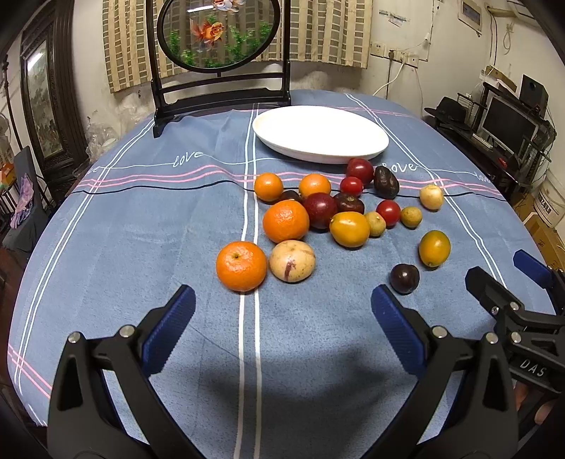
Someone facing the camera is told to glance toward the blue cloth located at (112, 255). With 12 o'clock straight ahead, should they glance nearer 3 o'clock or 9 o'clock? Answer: 3 o'clock
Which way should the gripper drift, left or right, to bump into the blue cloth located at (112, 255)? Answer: Left
